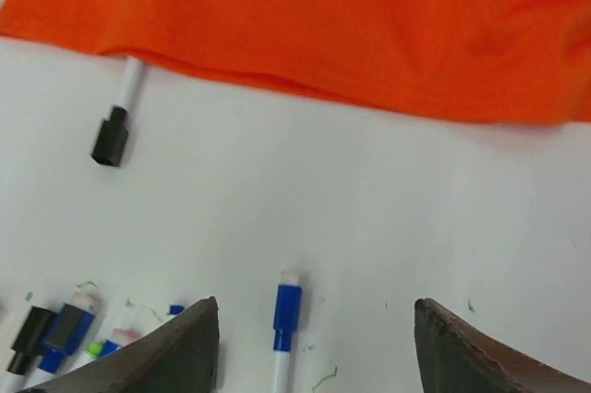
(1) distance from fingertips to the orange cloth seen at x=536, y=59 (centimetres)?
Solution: 20.0 cm.
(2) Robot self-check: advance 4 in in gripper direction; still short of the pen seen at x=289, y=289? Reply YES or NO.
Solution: NO.
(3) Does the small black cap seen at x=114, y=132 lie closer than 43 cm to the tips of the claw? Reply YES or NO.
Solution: YES.
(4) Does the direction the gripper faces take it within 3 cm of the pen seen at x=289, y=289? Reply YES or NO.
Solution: NO.
